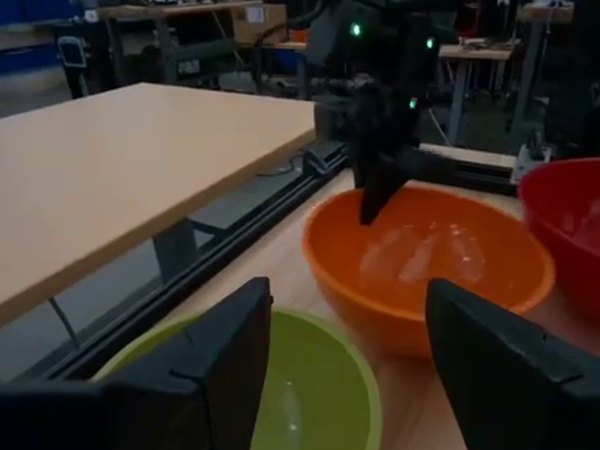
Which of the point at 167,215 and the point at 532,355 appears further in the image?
the point at 167,215

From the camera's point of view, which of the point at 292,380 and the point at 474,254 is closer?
the point at 292,380

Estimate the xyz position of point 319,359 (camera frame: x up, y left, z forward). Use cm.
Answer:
(-10.2, -1.5, 32.1)

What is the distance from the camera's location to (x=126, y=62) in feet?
11.698

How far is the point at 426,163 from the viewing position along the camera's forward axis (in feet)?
1.243

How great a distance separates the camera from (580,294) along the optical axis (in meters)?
0.383

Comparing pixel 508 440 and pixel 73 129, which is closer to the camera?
pixel 508 440

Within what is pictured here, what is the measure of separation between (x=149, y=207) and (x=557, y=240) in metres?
0.500

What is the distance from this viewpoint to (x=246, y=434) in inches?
3.27

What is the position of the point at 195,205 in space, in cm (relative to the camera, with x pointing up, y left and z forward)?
(2.8, 15.4, 63.7)

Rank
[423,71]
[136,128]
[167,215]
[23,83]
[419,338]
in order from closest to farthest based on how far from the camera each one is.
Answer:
1. [419,338]
2. [423,71]
3. [167,215]
4. [136,128]
5. [23,83]

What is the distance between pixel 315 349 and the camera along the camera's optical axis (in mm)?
324

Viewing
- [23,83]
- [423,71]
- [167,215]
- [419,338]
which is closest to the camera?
[419,338]

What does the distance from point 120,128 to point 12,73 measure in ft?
14.475

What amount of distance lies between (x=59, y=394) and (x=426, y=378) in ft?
1.249

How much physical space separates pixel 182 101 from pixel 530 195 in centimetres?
90.1

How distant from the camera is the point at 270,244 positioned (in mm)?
578

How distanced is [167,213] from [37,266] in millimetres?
168

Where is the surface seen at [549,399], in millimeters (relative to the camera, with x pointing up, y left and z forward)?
(-25, -36, 59)

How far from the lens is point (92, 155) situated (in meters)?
0.794

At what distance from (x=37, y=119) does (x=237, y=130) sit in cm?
52.5

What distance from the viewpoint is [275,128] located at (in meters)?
0.886

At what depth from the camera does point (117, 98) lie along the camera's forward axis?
1175 mm
